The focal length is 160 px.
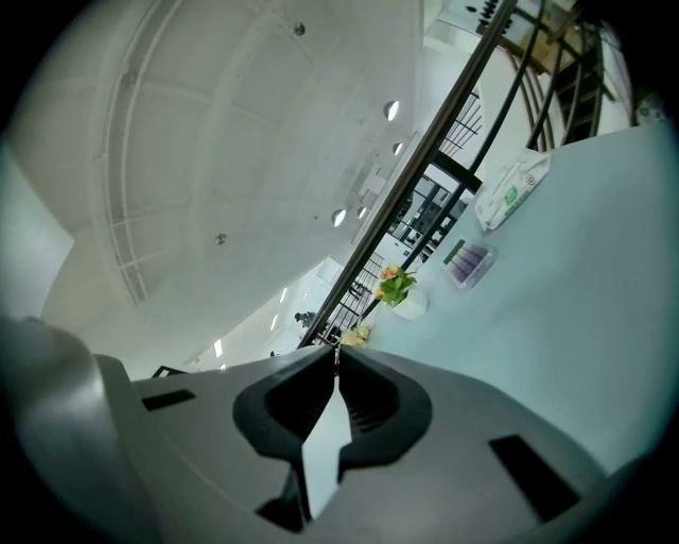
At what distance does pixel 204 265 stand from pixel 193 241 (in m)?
0.432

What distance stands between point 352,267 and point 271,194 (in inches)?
120.68

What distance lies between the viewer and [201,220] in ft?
6.599

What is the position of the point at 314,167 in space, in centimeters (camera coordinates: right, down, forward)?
(-62.9, -249.7, 351.8)

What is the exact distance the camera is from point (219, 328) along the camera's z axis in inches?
84.02

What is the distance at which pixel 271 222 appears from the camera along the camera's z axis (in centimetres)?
332.8

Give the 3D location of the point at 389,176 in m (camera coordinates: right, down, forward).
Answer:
(1.763, -3.302, 5.136)

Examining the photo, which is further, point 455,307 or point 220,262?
point 220,262

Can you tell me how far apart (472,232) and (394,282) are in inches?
9.77

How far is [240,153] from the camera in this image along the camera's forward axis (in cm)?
200.7

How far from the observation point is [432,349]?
257mm

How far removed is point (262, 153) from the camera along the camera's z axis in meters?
2.323

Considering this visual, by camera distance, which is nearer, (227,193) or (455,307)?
(455,307)

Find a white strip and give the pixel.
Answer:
(321,445)

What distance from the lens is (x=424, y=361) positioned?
0.252m

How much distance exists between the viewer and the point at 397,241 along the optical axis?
657.5cm

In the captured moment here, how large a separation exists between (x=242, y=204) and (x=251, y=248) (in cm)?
90.0

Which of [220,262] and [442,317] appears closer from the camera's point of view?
[442,317]
